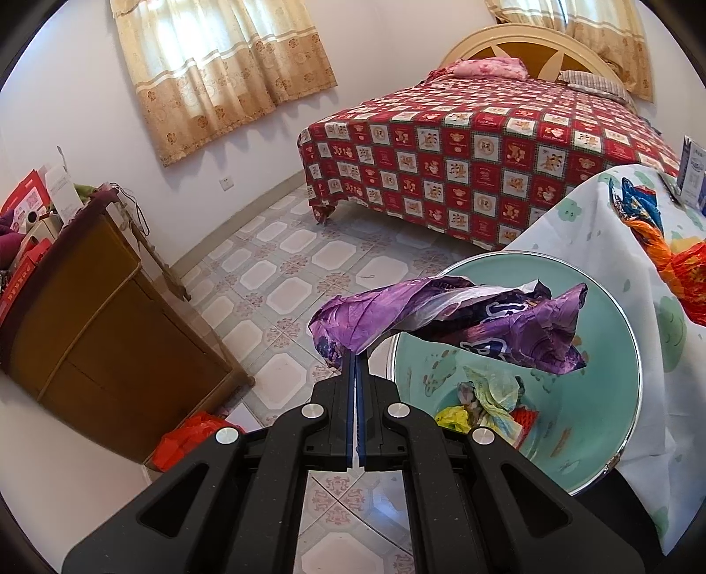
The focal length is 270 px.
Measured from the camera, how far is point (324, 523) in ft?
1.746

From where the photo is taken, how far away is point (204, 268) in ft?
5.287

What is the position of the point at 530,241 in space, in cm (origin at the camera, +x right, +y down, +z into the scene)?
(33.0, -9.2, 42.6)

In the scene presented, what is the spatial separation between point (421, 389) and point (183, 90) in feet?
6.308

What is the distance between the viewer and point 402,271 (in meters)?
1.108

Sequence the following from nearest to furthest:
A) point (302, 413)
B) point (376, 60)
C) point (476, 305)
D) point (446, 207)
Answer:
point (302, 413)
point (476, 305)
point (446, 207)
point (376, 60)

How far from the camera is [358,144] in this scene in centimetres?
94.6

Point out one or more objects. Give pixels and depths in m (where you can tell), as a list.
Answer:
- crumpled purple wrapper [450, 325]: 0.111 m
- teal bin [618, 336]
- cloth-covered counter [587, 234]

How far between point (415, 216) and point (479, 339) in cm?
98.4

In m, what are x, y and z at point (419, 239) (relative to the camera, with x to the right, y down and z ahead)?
(0.302, -0.235, 1.212)

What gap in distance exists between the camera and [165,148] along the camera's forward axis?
1.171m

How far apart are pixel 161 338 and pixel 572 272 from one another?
852 millimetres

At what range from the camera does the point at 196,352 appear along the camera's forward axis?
0.705 metres

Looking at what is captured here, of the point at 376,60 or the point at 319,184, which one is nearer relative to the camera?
the point at 319,184

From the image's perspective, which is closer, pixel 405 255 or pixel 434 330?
pixel 434 330

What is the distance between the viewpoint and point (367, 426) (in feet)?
0.241

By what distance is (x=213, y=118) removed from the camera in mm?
1300

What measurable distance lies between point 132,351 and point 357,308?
747 millimetres
